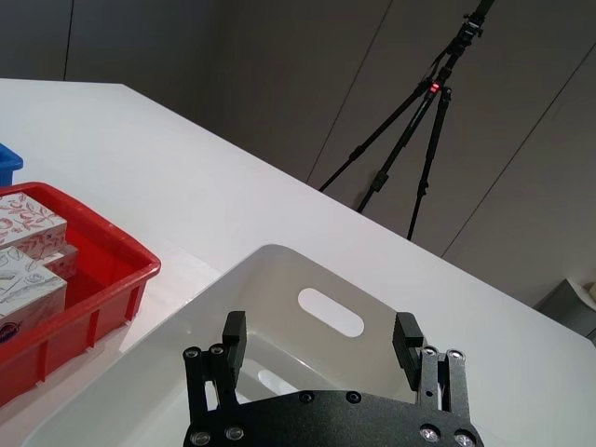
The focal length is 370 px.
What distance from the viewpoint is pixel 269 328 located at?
47.3 cm

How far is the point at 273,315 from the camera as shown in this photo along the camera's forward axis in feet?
1.540
